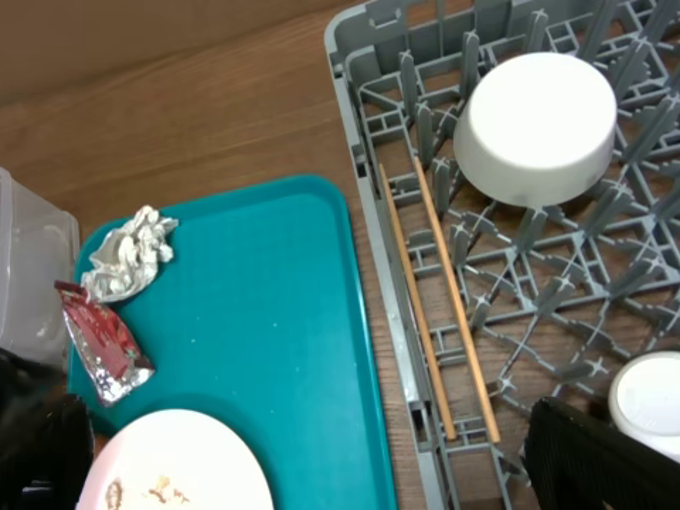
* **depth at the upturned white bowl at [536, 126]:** 336 millimetres
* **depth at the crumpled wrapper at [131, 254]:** 448 millimetres
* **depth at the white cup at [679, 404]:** 248 millimetres
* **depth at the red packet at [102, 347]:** 422 millimetres
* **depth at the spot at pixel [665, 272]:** 362 millimetres
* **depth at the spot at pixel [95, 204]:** 524 millimetres
